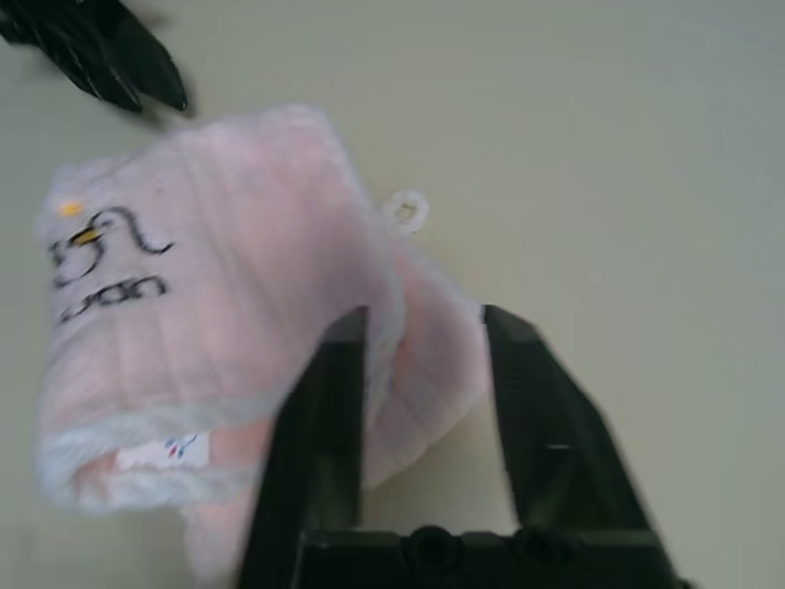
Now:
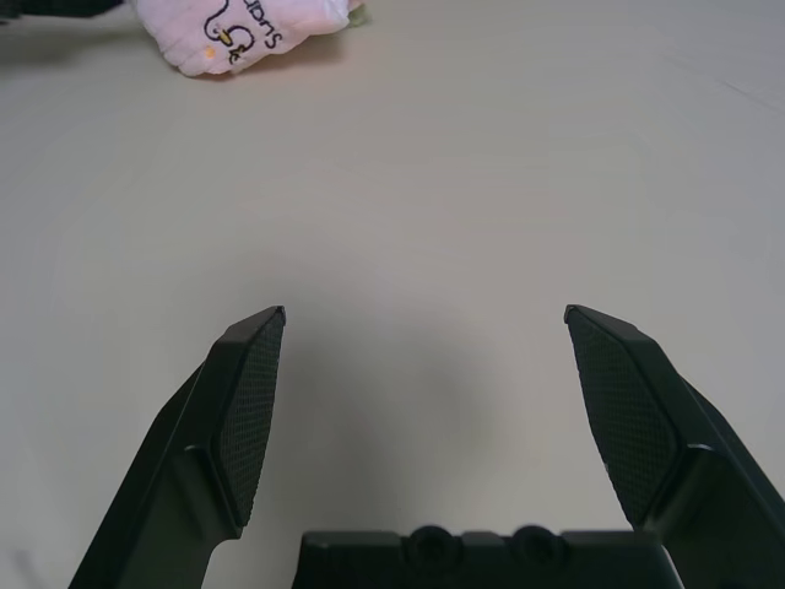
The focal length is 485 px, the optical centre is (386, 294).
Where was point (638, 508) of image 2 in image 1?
on the gripper
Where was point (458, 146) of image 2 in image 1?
[486, 100]
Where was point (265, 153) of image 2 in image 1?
[272, 85]
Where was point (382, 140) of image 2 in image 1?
[402, 83]
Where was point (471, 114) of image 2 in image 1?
[508, 64]
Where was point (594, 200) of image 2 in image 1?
[628, 181]
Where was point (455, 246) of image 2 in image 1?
[461, 214]
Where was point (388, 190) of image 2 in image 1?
[399, 142]
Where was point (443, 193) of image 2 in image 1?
[459, 152]
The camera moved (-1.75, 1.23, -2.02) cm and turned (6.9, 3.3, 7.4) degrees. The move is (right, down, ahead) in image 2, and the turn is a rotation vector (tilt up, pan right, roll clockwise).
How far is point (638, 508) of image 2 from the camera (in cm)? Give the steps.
Match in image 1: it moves with the camera, so can't triangulate
Depth ≈ 8.7 cm
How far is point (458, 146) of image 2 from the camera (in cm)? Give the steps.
Match in image 1: (486, 100)
Lens distortion: small
Without the rotation = (486, 100) rotated by (-6.9, -3.3, -7.4) degrees = (433, 157)
Shift in x = 433 − 458 = -25 px
Pixels from centre = 433 − 386 = 47 px
Depth = (focal length × move right − pixels from centre × move ahead) ÷ shift = (485 × (-1.75) − 47 × (-2.02)) ÷ (-25) = (-848.75 − (-94.94)) ÷ (-25) = -753.81 ÷ (-25) = 30.2 cm
